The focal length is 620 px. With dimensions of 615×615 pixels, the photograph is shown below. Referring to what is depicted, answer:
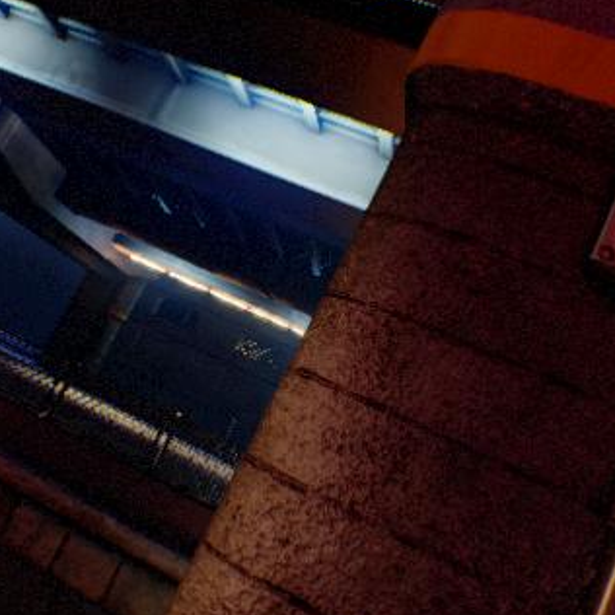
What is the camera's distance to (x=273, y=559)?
2391mm

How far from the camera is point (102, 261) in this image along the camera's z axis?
35.4 m

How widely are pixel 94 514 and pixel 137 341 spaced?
38221mm

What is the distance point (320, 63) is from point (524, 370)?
7597 millimetres

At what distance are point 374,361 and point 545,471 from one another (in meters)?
0.79

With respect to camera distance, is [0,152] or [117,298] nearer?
[0,152]

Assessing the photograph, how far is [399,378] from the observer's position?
98.6 inches

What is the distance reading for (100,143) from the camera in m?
24.2

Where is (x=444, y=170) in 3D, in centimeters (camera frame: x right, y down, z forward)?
(61, -60, 276)

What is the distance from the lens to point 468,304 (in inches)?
100

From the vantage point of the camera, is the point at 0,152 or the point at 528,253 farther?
the point at 0,152

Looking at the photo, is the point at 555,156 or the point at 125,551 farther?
the point at 125,551

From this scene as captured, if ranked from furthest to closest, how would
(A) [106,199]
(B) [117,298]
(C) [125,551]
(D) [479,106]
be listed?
(B) [117,298] → (A) [106,199] → (C) [125,551] → (D) [479,106]

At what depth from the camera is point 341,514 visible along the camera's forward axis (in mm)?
2389

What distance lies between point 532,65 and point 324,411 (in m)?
1.78

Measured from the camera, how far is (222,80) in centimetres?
1422

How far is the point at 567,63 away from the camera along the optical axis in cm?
273

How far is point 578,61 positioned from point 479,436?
1.70m

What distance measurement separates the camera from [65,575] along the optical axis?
37.7ft

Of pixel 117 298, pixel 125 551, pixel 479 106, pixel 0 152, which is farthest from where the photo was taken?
pixel 117 298

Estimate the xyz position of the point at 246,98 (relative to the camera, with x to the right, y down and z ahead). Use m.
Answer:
(-1.31, -4.56, 13.89)

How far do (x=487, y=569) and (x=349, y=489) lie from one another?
588mm

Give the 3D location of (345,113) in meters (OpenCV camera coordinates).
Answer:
(0.63, -3.05, 9.96)
